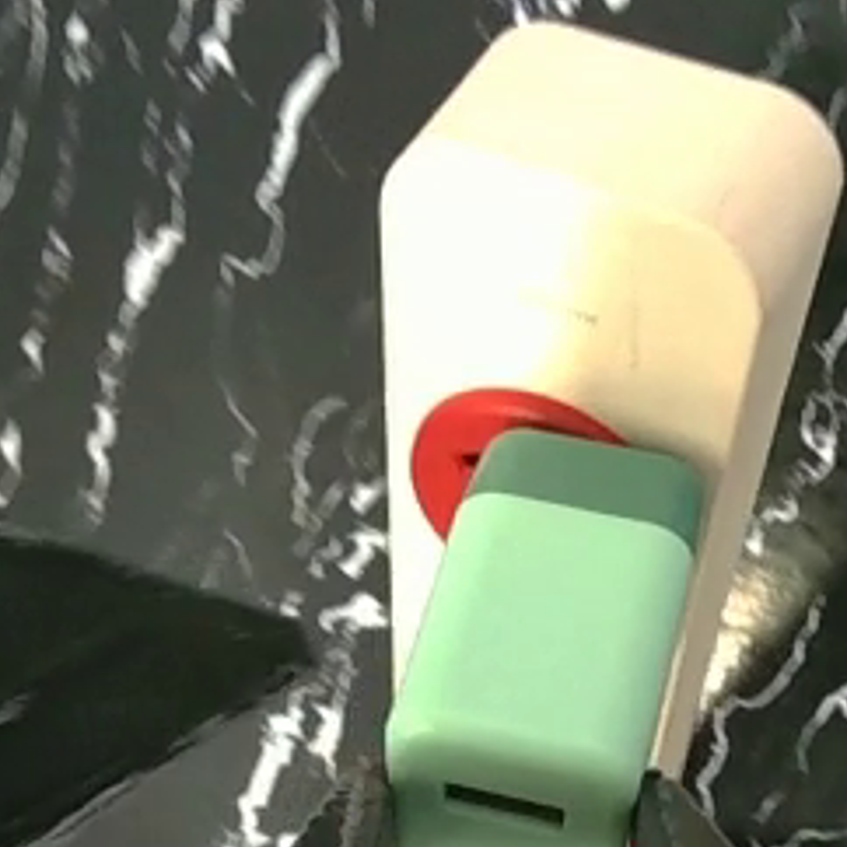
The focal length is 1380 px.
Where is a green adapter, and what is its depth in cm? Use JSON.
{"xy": [523, 729], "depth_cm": 13.2}
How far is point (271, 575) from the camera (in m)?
0.427
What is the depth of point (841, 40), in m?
0.355
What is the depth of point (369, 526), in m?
0.413
